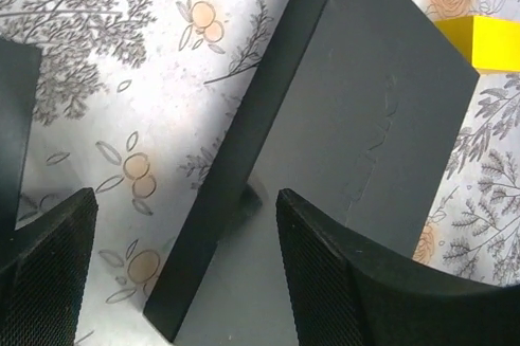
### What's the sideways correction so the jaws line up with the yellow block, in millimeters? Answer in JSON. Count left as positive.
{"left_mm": -145}

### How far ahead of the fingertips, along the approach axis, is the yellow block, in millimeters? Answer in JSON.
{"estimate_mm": 94}

